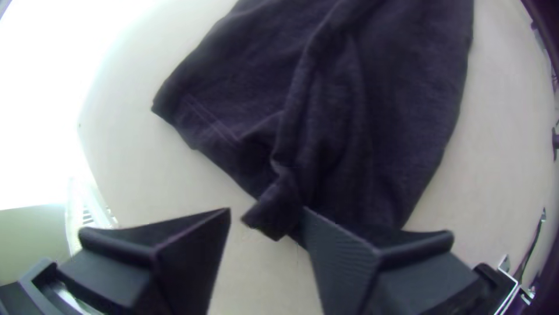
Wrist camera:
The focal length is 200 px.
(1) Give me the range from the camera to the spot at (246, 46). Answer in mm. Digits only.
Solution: 146
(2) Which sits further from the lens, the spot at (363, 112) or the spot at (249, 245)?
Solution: spot at (249, 245)
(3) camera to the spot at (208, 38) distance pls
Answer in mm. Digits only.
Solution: 148
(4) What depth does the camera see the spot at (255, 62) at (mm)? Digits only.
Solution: 146
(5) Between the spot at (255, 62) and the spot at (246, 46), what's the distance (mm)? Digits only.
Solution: 18
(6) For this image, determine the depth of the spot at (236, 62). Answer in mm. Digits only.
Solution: 150
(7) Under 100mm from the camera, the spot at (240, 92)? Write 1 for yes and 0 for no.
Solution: 0
